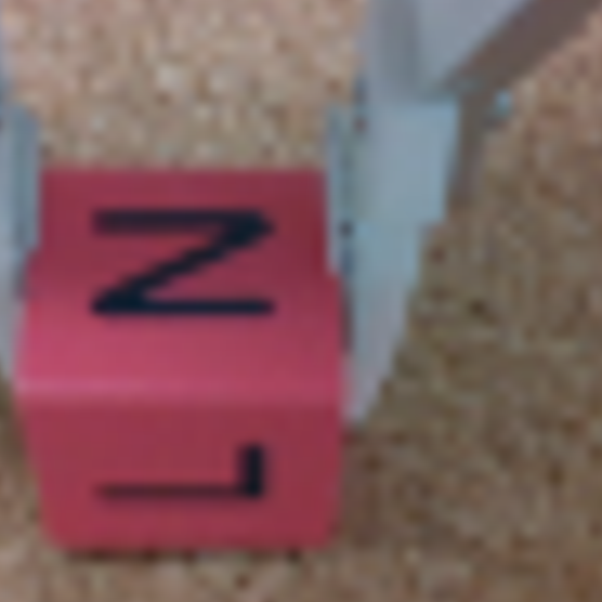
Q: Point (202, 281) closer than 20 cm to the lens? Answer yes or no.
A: Yes.
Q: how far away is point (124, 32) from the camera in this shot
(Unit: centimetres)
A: Around 23 cm.
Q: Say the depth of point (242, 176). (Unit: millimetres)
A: Around 166 mm.
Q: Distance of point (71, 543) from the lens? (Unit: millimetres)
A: Around 168 mm.
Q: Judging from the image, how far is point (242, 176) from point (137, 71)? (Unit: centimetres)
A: Around 6 cm.
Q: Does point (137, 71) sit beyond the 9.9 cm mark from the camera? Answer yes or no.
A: Yes.
